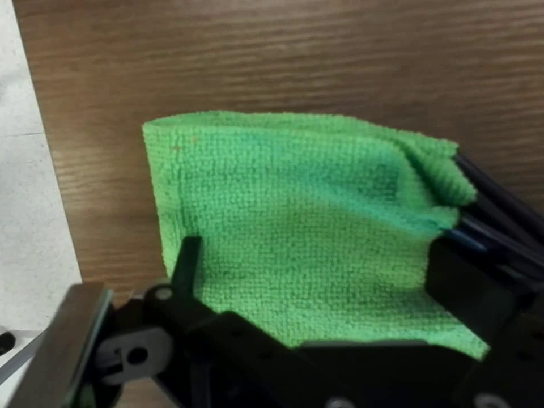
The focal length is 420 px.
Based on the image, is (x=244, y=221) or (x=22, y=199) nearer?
(x=244, y=221)

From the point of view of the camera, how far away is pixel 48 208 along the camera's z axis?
38.19 inches

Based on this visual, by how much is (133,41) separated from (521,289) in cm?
15.1

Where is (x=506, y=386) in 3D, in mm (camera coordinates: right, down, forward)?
(42, 33, 77)

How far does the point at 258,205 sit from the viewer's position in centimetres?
14.9

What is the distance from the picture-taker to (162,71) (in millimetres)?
153

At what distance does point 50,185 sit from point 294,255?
95.8 cm

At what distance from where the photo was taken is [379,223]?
0.15 metres

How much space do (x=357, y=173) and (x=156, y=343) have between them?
0.08 meters

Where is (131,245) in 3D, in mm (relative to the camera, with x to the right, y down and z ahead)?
(-60, 18, 175)

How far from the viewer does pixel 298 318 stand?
6.17 inches

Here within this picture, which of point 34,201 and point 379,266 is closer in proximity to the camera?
point 379,266

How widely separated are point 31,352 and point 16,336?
0.51 meters

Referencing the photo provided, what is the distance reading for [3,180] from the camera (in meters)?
0.96

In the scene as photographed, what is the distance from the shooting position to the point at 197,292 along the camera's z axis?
0.429 ft

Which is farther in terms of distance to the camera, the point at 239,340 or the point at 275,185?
the point at 275,185

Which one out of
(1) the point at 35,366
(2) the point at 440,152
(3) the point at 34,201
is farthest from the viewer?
(3) the point at 34,201

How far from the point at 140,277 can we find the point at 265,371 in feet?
0.37

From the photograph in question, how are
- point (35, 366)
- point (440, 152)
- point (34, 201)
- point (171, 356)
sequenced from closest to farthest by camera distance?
point (35, 366) < point (171, 356) < point (440, 152) < point (34, 201)

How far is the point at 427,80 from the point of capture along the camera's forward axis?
0.14m

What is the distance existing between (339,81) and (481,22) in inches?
1.85

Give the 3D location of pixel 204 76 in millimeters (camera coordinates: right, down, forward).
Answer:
(-25, -47, 152)

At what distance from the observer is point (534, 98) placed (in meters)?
0.14
